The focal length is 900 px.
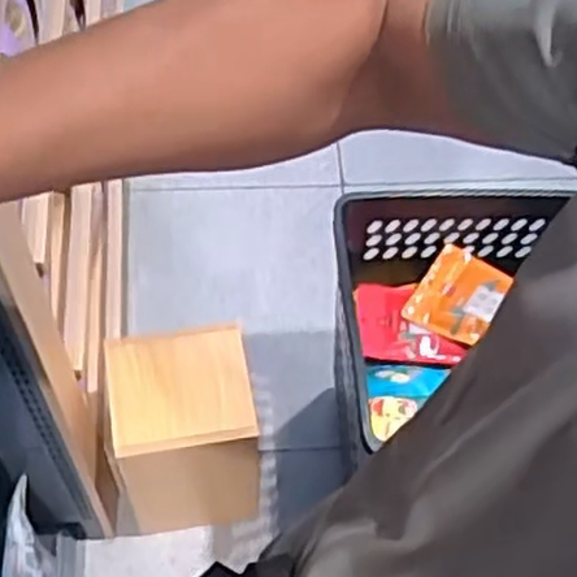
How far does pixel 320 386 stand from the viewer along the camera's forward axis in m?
1.685

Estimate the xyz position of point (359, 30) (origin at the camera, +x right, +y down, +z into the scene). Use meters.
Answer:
(0.032, -0.116, 0.419)

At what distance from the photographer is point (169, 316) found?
6.237 ft

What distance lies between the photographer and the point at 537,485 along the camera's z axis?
32.2 centimetres

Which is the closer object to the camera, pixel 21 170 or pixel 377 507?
pixel 21 170

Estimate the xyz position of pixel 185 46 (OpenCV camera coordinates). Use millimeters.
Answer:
(-44, -102, 394)

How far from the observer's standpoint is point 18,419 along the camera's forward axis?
109.0cm

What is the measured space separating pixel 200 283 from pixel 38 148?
5.033ft

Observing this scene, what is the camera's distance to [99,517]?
139.6 centimetres

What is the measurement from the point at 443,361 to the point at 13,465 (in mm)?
601

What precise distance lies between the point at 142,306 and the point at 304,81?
4.857 ft

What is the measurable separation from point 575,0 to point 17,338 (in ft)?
2.425

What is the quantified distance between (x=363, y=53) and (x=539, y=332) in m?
0.165

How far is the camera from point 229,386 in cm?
127.9

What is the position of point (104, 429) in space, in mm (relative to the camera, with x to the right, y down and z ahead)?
(-310, 240, 1507)

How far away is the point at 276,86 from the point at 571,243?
15.2cm

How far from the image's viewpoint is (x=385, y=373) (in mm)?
1284

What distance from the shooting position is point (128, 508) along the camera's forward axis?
1426 millimetres

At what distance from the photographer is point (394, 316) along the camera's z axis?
1.330 m
